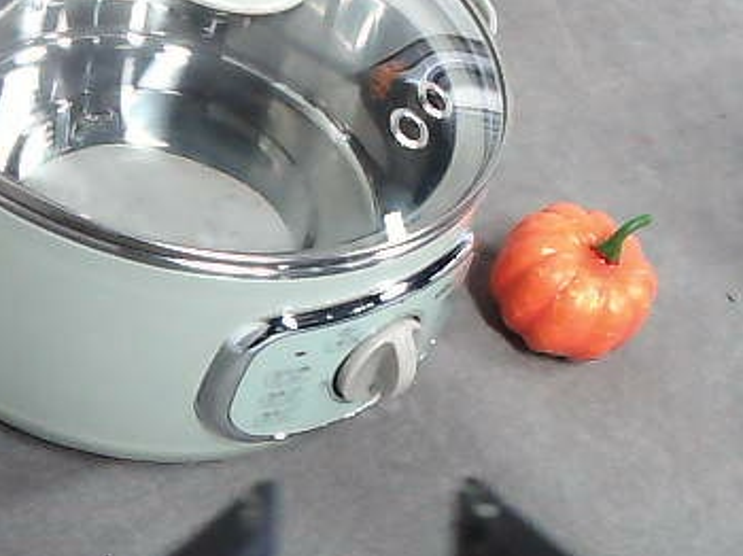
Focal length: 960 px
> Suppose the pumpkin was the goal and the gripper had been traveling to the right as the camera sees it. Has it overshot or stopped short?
stopped short
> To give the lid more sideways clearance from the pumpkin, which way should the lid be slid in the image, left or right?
left
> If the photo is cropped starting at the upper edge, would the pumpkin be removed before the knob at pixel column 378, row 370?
yes
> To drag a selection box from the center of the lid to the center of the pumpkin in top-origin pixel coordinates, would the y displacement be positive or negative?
positive
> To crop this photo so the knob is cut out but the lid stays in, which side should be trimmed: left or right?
right
